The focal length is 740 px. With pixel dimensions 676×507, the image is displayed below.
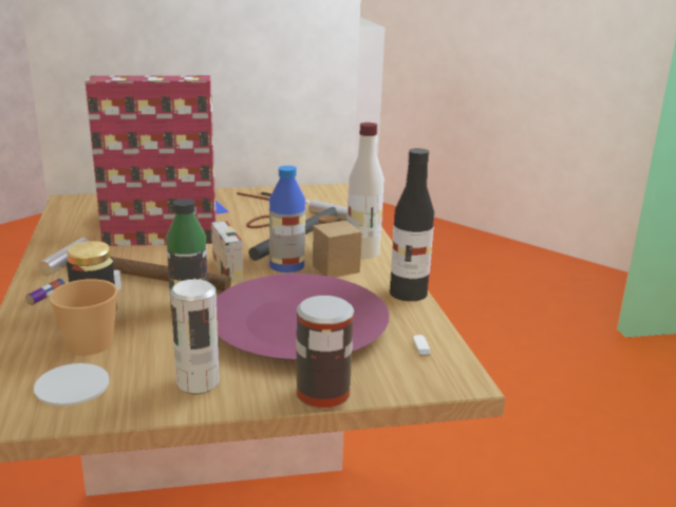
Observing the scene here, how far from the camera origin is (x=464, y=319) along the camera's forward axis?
2.87 m

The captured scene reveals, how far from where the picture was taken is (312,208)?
1.49m

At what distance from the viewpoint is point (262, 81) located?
1578 mm

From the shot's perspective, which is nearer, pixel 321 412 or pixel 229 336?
pixel 321 412

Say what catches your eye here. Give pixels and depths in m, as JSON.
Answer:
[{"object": "box", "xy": [150, 153], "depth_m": 1.261}, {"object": "coaster", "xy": [71, 385], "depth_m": 0.902}, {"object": "cup", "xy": [88, 321], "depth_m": 0.947}]

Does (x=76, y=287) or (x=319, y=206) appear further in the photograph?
(x=319, y=206)

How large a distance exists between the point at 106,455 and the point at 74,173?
747 mm

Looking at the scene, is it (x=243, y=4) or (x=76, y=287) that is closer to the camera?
(x=76, y=287)

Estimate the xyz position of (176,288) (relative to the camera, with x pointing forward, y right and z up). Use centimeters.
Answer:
(86.5, -18.9, -4.2)

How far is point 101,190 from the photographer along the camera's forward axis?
1275 mm

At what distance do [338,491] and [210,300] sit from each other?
1.24m

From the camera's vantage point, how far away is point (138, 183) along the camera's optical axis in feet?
4.20

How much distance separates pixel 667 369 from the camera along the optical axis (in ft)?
8.48

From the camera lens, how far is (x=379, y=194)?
126.3 centimetres

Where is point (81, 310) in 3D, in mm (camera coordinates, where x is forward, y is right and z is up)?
(935, -327, -72)

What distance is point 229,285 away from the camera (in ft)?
3.83

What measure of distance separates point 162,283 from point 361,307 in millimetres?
330

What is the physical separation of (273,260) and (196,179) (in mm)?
205
